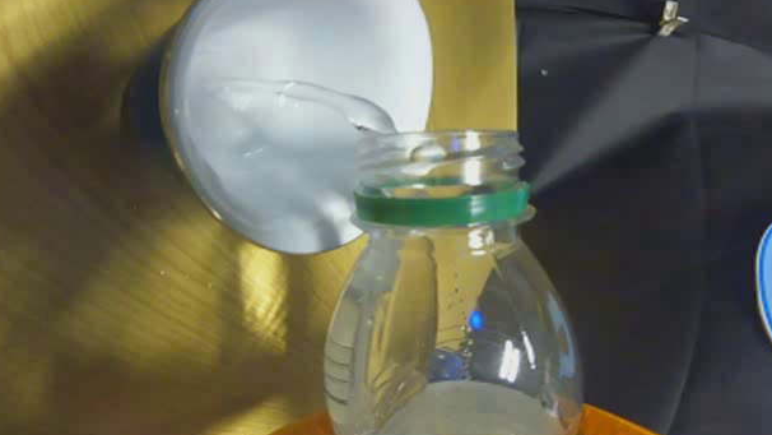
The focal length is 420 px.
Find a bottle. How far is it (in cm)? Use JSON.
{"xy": [452, 371], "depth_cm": 8.9}
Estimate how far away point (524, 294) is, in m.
0.09
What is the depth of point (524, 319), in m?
0.09
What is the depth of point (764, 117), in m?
0.56
